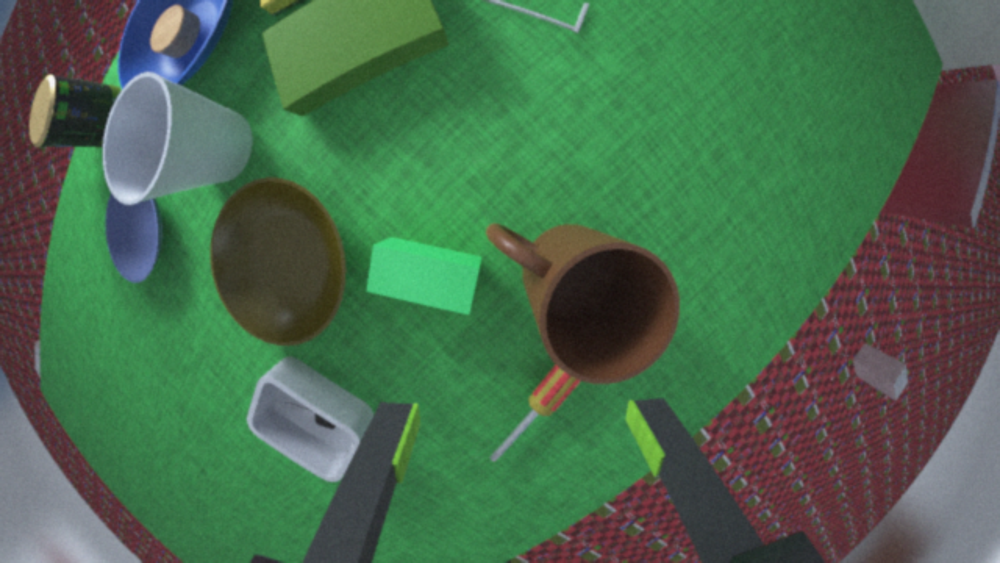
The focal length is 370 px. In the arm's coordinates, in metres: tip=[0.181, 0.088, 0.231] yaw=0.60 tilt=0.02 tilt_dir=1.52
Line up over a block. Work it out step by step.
Block: pixel (424, 274)
Spot straight below the gripper: (508, 299)
Error right in the image ≈ -0.057 m
Error up in the image ≈ 0.030 m
Image right, in the arm's axes = (cos(yaw), sin(yaw)) = (cos(0.60), sin(0.60)) = (0.825, 0.565)
Image up, in the arm's axes = (-sin(yaw), cos(yaw)) = (-0.565, 0.825)
Move = error right · image right + error up · image up = -0.057 · (0.825, 0.565) + 0.030 · (-0.565, 0.825) = (-0.064, -0.007) m
Target = tip + move = (0.181, 0.088) + (-0.064, -0.007) = (0.117, 0.081) m
Distance to move = √((-0.064)² + (-0.007)²) = 0.064 m
Already lined up (within 0.02 m)? 0.064 ≥ 0.02, so no
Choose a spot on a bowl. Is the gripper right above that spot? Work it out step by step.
Bowl: pixel (277, 261)
Spot straight below the gripper: (508, 299)
Error right in the image ≈ -0.193 m
Error up in the image ≈ 0.033 m
Image right, in the arm's axes = (cos(yaw), sin(yaw)) = (cos(0.60), sin(0.60)) = (0.825, 0.565)
Image up, in the arm's axes = (-sin(yaw), cos(yaw)) = (-0.565, 0.825)
Move = error right · image right + error up · image up = -0.193 · (0.825, 0.565) + 0.033 · (-0.565, 0.825) = (-0.178, -0.082) m
Target = tip + move = (0.181, 0.088) + (-0.178, -0.082) = (0.003, 0.006) m
Distance to move = √((-0.178)² + (-0.082)²) = 0.196 m
Lined up (within 0.02 m)? 0.196 ≥ 0.02, so no
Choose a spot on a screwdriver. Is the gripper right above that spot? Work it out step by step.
Screwdriver: pixel (542, 404)
Spot straight below the gripper: (508, 299)
Error right in the image ≈ 0.027 m
Error up in the image ≈ -0.080 m
Image right, in the arm's axes = (cos(yaw), sin(yaw)) = (cos(0.60), sin(0.60)) = (0.825, 0.565)
Image up, in the arm's axes = (-sin(yaw), cos(yaw)) = (-0.565, 0.825)
Move = error right · image right + error up · image up = 0.027 · (0.825, 0.565) + (-0.080) · (-0.565, 0.825) = (0.067, -0.051) m
Target = tip + move = (0.181, 0.088) + (0.067, -0.051) = (0.248, 0.037) m
Distance to move = √(0.067² + (-0.051)²) = 0.084 m
Lined up (within 0.02 m)? 0.084 ≥ 0.02, so no
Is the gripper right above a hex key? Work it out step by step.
Hex key: pixel (544, 17)
Spot straight below the gripper: (508, 299)
Error right in the image ≈ 0.027 m
Error up in the image ≈ 0.222 m
Image right, in the arm's axes = (cos(yaw), sin(yaw)) = (cos(0.60), sin(0.60)) = (0.825, 0.565)
Image up, in the arm's axes = (-sin(yaw), cos(yaw)) = (-0.565, 0.825)
Move = error right · image right + error up · image up = 0.027 · (0.825, 0.565) + 0.222 · (-0.565, 0.825) = (-0.103, 0.198) m
Target = tip + move = (0.181, 0.088) + (-0.103, 0.198) = (0.078, 0.286) m
Distance to move = √((-0.103)² + 0.198²) = 0.223 m
Lined up (within 0.02 m)? 0.223 ≥ 0.02, so no
